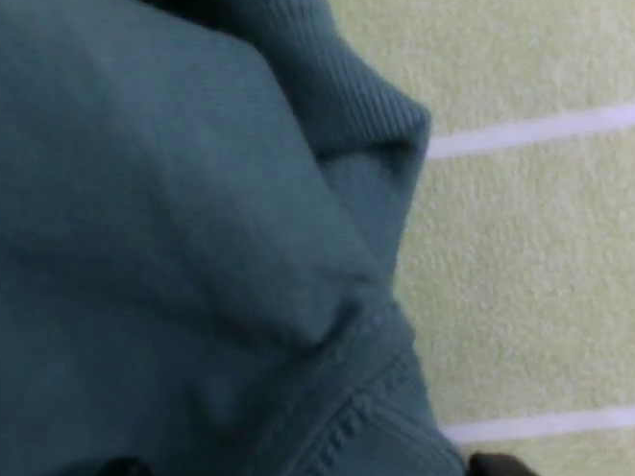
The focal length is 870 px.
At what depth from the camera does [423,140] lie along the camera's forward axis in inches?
4.77

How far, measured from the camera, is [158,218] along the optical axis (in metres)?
0.113

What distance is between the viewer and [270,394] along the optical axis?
112 millimetres

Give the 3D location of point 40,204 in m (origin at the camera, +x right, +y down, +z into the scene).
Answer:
(-0.036, -0.004, 0.114)

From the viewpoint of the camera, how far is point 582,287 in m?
0.124

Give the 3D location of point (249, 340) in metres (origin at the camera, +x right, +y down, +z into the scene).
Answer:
(-0.009, 0.014, 0.115)

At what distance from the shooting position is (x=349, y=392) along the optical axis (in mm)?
107

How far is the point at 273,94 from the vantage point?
0.122 m

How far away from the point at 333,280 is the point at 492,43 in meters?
0.041

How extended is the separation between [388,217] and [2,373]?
0.058 m

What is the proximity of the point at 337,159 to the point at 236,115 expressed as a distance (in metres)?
0.016

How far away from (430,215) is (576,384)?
0.032 m

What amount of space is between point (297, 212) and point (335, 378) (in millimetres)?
23

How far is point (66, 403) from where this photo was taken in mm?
119

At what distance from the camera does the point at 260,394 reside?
11.3 cm

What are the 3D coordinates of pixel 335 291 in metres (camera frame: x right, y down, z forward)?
(0.002, 0.007, 0.115)

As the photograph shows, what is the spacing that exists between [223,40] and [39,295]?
0.141ft

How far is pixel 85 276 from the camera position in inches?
4.59
